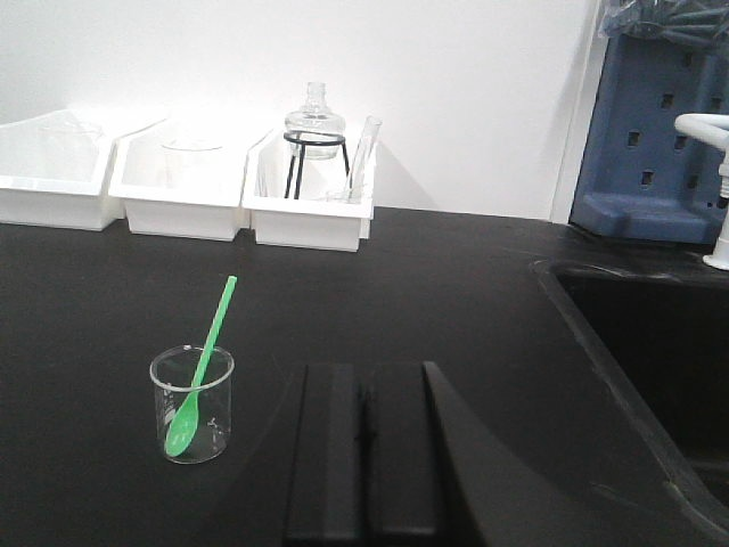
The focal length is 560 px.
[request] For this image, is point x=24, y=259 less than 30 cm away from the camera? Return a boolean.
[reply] false
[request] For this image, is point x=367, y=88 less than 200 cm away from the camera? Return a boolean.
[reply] true
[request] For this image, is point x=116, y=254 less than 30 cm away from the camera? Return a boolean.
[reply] false
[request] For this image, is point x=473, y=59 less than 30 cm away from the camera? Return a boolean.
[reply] false
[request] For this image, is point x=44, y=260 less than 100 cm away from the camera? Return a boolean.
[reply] true
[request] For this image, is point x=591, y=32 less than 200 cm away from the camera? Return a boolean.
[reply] true
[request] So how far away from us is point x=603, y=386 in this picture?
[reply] approximately 47.3 cm
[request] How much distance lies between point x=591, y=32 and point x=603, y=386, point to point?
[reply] approximately 55.7 cm
